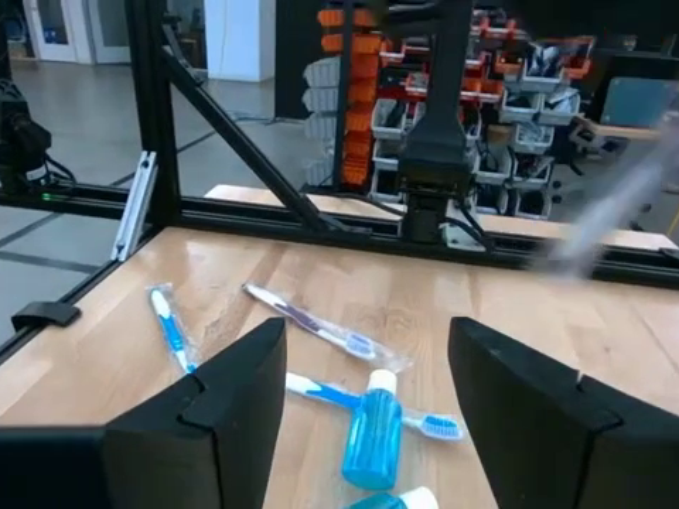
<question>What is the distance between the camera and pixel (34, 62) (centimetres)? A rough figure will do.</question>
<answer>527 cm</answer>
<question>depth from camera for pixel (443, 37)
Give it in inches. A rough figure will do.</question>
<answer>20 in</answer>
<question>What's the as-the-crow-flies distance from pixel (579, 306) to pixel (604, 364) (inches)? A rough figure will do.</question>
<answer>4 in</answer>
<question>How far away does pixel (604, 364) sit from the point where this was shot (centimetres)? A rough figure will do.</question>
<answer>44 cm</answer>
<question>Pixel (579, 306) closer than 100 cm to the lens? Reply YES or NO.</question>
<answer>YES</answer>
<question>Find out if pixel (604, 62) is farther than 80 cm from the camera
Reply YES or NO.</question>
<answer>YES</answer>
